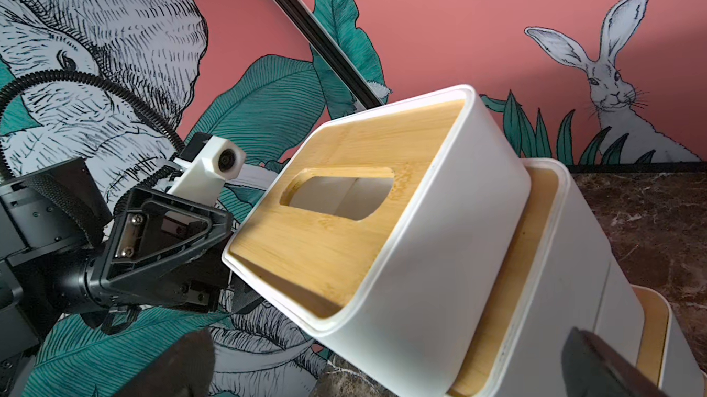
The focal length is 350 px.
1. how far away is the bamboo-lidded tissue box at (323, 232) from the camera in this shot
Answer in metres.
about 0.18 metres
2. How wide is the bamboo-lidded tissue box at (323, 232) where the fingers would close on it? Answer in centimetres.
about 11 centimetres
